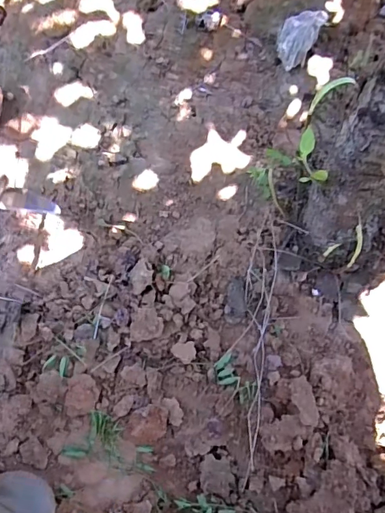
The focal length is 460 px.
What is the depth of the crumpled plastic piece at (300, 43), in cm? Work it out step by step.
Edge pixels: (320, 9), (286, 71)
Physical span: about 9.7 cm
Span in pixels = sqrt((320 - 286)^2 + (71 - 9)^2) = 71 px
Depth = focal length * physical span / span in pixels = 460 * 9.7 / 71 = 62.8 cm
